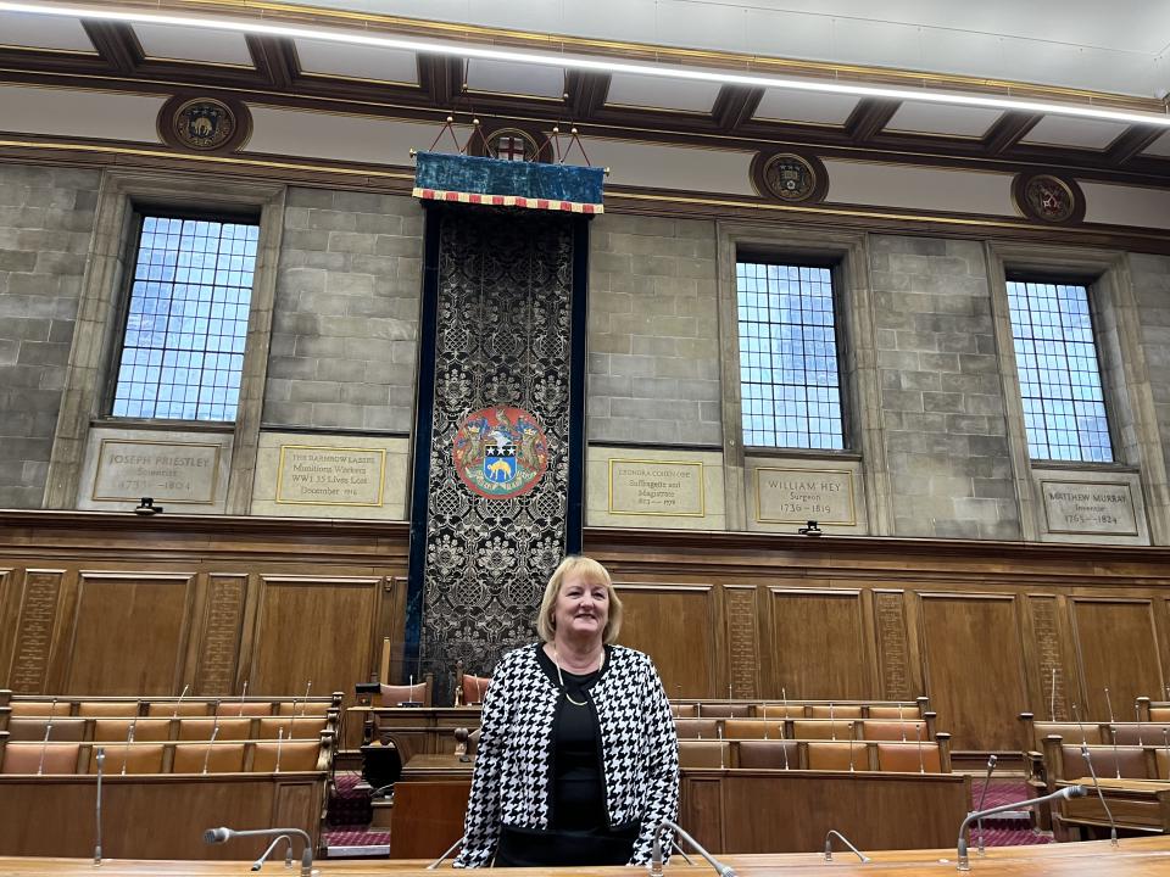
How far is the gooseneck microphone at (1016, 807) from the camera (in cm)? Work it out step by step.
Edge pixels: (956, 868), (1084, 786)
Actual size parallel to the image plane ≈ 41.7 cm
Apparent size = √((1084 − 956)² + (868 − 786)²) = 152 px
Focal length ≈ 830 px
Depth = focal length × actual size / apparent size = 830 × 41.7 / 152 = 227.7 cm
